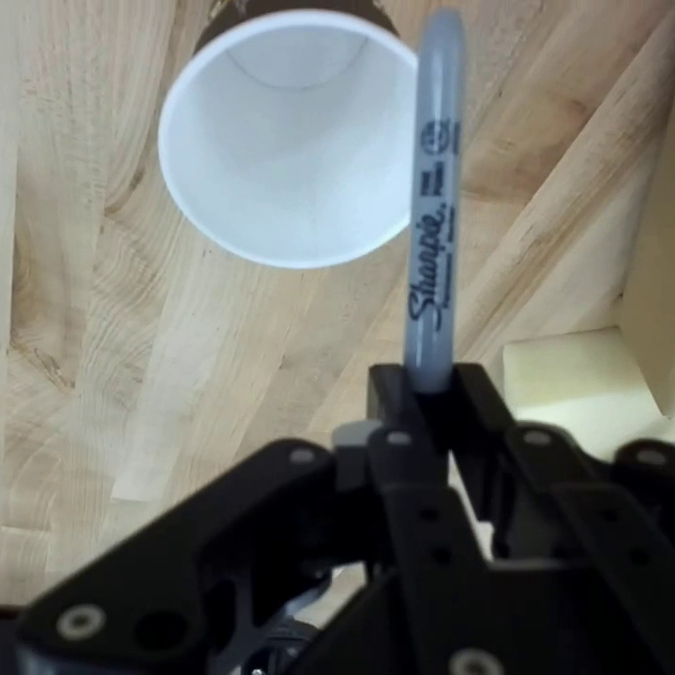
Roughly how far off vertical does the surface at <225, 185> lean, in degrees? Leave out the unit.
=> 6
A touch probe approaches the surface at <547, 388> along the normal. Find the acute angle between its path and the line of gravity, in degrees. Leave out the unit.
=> 87
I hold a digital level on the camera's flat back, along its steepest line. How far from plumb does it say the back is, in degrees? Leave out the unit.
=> 40
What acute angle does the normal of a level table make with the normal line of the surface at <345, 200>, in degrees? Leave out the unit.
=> 85
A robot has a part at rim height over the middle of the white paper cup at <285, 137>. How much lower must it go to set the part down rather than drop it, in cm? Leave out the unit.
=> 10.3
